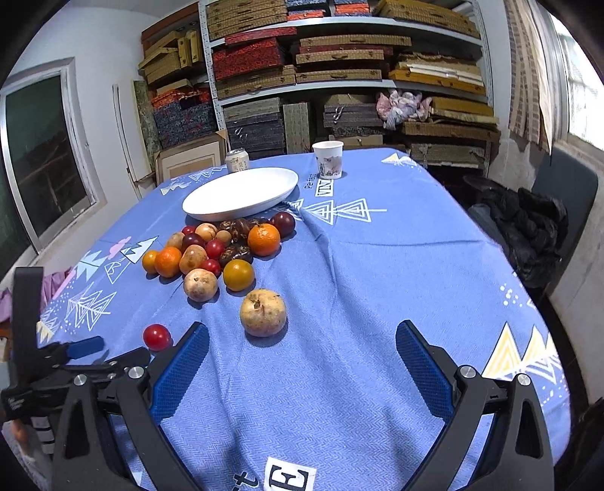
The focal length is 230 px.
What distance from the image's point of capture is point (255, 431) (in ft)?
0.454

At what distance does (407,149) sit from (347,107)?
472mm

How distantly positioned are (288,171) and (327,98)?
114.9 centimetres

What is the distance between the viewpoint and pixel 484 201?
3.243 ft

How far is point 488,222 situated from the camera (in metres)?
0.858

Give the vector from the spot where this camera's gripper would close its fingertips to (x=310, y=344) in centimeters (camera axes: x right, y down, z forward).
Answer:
(0.5, 4.3, 7.4)

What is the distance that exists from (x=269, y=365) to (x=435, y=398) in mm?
158

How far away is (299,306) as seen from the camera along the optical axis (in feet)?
0.787

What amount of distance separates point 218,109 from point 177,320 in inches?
62.04

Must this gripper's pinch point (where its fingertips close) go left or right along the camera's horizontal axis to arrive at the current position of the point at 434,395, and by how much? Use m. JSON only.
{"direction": "right", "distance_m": 0.047}

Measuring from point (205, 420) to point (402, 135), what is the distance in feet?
5.239

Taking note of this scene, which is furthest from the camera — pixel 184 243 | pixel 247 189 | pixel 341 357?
pixel 247 189

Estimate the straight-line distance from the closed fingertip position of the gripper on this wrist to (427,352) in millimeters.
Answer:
70

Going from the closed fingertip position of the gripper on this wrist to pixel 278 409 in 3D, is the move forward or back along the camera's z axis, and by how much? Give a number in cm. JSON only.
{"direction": "forward", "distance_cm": 2.7}

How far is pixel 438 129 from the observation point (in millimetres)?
1090

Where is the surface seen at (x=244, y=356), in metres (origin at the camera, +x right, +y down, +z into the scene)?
(-0.056, 0.093, 0.202)

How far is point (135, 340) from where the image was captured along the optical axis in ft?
0.723

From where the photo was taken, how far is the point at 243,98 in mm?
1232

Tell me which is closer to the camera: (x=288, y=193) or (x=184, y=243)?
(x=184, y=243)

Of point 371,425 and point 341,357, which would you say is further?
point 341,357

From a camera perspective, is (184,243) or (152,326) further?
(184,243)

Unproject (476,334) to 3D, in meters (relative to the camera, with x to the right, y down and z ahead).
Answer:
(0.170, 0.075, 0.173)

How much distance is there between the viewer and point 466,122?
101.5 cm

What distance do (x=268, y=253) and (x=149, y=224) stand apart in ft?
1.266

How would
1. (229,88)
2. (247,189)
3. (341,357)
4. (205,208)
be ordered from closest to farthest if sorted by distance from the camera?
(341,357), (205,208), (247,189), (229,88)

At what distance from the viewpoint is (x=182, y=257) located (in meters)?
0.296

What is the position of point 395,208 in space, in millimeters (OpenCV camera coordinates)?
(162, -88, 383)
